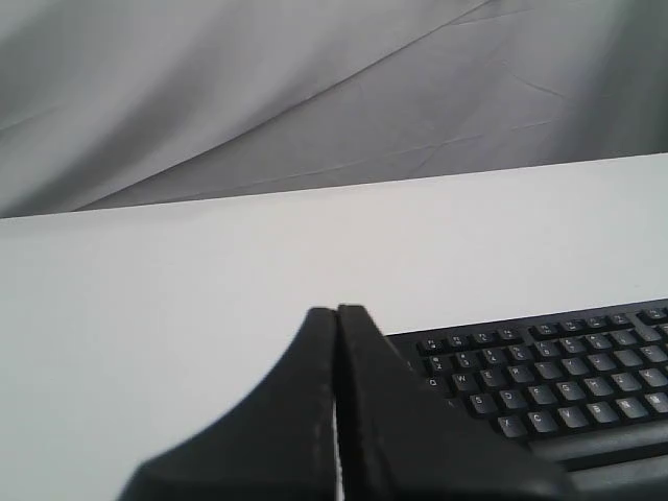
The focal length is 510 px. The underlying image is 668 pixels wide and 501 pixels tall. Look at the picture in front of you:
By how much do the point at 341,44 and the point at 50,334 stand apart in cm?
67.5

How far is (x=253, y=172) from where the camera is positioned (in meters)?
1.01

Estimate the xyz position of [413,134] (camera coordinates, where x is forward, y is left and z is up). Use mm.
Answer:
(1027, -163, 186)

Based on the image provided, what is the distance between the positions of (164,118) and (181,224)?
41.0cm

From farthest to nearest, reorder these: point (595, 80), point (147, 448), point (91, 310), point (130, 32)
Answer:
point (595, 80)
point (130, 32)
point (91, 310)
point (147, 448)

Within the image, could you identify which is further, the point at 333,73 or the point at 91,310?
the point at 333,73

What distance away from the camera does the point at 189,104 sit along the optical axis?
909mm

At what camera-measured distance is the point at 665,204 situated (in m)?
0.56

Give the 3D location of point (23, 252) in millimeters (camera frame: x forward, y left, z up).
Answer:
(537, 319, -26)

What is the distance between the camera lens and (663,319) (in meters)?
0.37

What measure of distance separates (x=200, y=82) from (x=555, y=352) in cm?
74.0

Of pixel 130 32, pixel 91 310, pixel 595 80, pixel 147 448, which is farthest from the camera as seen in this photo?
pixel 595 80

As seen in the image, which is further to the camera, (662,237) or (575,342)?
(662,237)

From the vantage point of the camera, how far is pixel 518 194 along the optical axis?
23.24 inches

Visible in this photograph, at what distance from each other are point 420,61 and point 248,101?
0.32 m

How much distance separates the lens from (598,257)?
0.48 m

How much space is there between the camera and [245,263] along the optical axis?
50.4 cm

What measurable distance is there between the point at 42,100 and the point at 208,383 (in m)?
0.69

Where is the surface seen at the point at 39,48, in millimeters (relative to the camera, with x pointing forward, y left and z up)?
(798, 450, 275)

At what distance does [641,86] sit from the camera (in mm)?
1018

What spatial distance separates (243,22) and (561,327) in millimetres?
704

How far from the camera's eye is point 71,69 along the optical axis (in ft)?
2.72

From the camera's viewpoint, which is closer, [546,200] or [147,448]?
[147,448]
